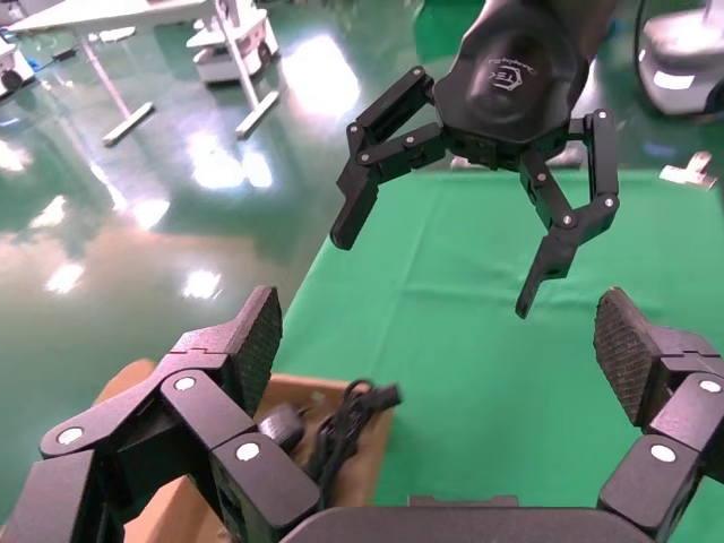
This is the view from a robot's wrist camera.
Pick the farther one: the spot at (459, 431) or the spot at (218, 195).

The spot at (218, 195) is the more distant one.

Pick the farther one: the spot at (105, 158) or the spot at (272, 510).

The spot at (105, 158) is the more distant one.

Pick the farther one: the spot at (233, 91) or the spot at (660, 364).

The spot at (233, 91) is the more distant one.

Is the spot at (101, 161) less than 1 metre from the camera?

No.

Give the 3D distance separating the spot at (272, 510) and the spot at (459, 431).

Looks like 0.47 metres.

